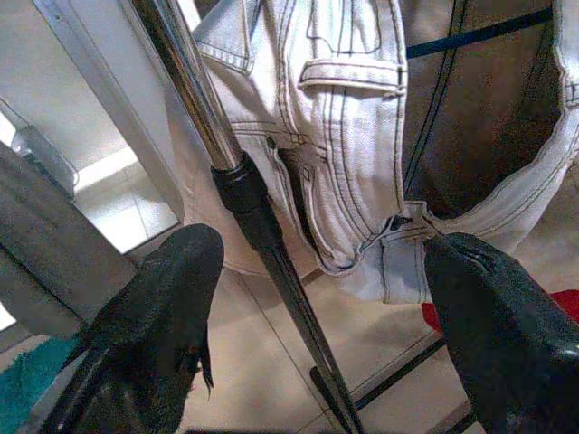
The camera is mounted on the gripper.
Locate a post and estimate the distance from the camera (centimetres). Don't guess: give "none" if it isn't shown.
(262, 235), 23.2 cm
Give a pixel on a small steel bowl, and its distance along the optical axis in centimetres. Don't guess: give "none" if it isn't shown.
none
